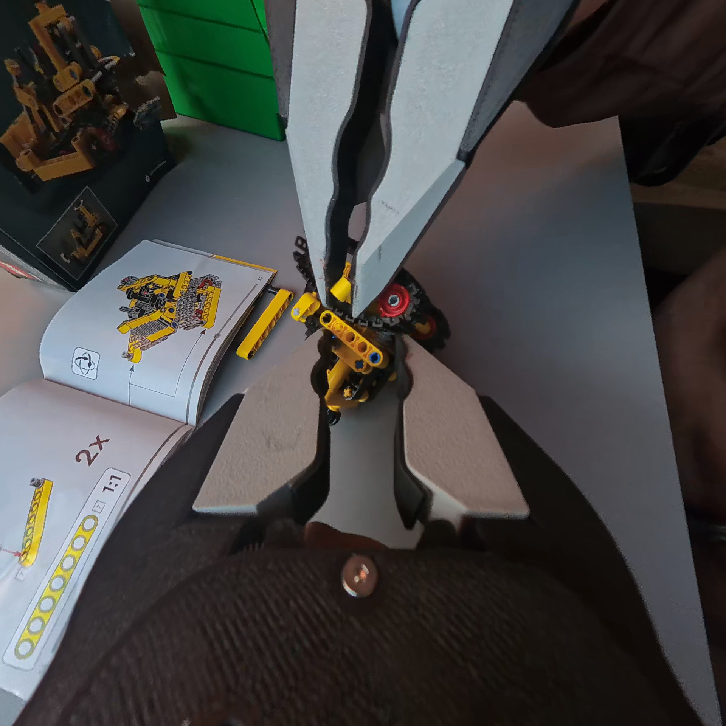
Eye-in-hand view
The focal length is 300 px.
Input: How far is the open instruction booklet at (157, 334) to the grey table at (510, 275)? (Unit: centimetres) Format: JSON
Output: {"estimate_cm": 23.9}
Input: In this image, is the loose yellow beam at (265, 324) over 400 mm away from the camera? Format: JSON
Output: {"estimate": false}
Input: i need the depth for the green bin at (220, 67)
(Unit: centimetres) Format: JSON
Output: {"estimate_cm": 23.8}
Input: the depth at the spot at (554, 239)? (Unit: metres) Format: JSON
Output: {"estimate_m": 0.239}
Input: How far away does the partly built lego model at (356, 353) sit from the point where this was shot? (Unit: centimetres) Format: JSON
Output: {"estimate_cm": 13.8}
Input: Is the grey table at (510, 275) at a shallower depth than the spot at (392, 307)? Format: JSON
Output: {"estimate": false}
